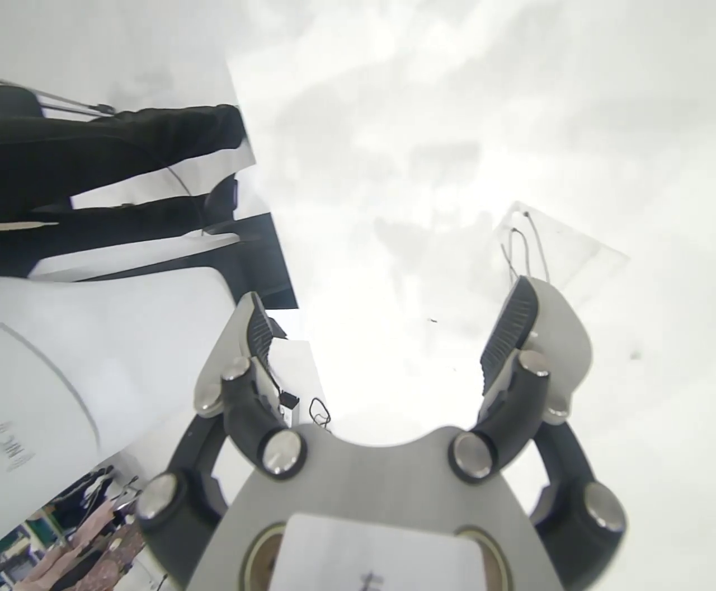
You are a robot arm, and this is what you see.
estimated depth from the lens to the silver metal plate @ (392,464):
6.1 cm
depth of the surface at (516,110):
22.7 cm
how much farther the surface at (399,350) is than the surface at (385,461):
28.8 cm
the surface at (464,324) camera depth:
30.6 cm
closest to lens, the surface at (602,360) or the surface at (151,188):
The surface at (602,360)
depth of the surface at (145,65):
113.6 cm
